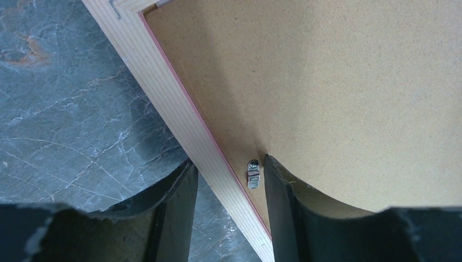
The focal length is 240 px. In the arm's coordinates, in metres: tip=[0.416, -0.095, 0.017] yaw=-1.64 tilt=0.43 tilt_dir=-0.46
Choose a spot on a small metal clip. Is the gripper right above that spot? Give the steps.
Small metal clip: at (254, 165)
Spot straight below the gripper: (230, 155)
Gap right in the picture ≈ 0.017 m
Gap up in the picture ≈ -0.009 m
Picture right, in the arm's axes = (cos(yaw), sin(yaw)) = (cos(-1.64), sin(-1.64)) = (-0.069, -0.998)
Picture up, in the arm's axes = (-sin(yaw), cos(yaw)) = (0.998, -0.069)
Move = gap right × picture right + gap up × picture up = 0.017 × (-0.069, -0.998) + (-0.009) × (0.998, -0.069) = (-0.010, -0.016) m
Target = tip + move = (0.416, -0.095) + (-0.010, -0.016) = (0.406, -0.111) m
Distance to move = √((-0.010)² + (-0.016)²) = 0.019 m
Lined up (within 0.02 m)? 0.019 < 0.02, so yes
